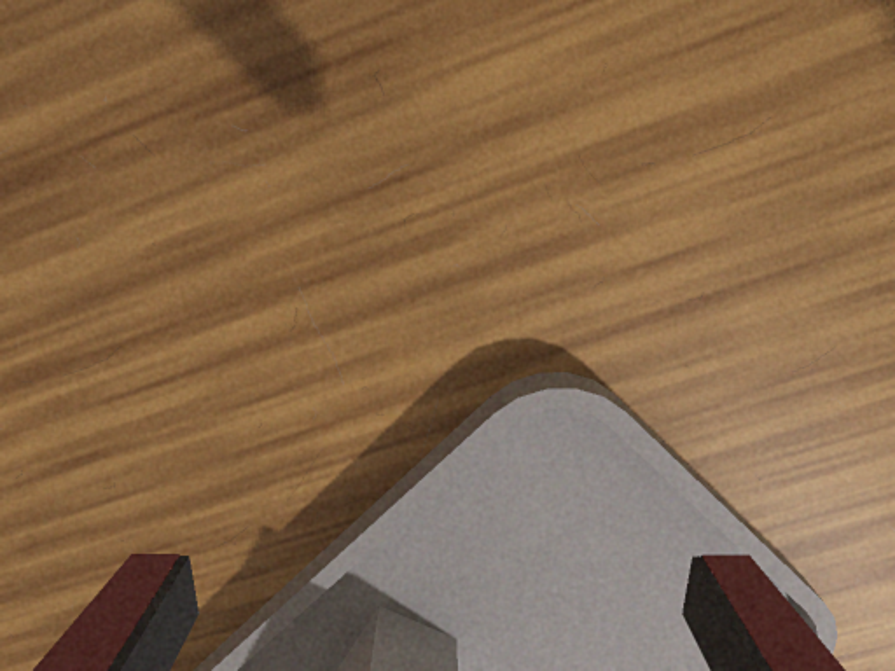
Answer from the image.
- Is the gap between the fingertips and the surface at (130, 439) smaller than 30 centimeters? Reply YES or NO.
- YES
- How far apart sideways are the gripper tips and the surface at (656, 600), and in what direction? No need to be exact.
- 7 centimeters right
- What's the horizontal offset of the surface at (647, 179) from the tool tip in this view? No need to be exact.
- 5 centimeters right
